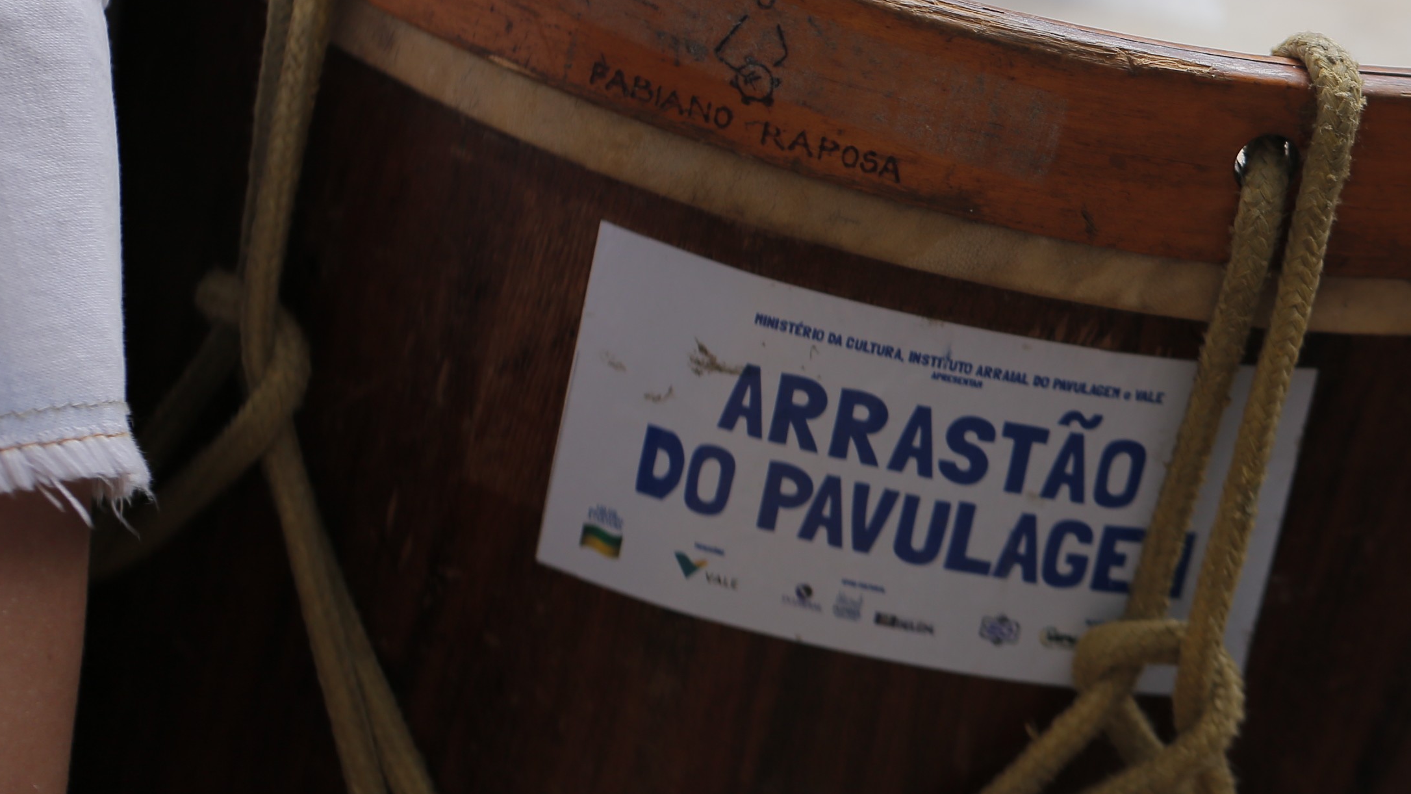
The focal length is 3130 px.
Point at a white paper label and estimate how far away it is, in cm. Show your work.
Position in the image: (871, 467)
Opposite edges: (566, 418), (1269, 538)
Size in pixels = sqrt((1269 - 566)^2 + (538 - 418)^2) = 713 px
Actual size ≈ 17.0 cm
Distance from the camera = focal length * actual size / size in pixels = 3130 * 17.0 / 713 = 74.6 cm
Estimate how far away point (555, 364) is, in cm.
74.6
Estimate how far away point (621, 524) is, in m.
0.75
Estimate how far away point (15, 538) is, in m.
0.73
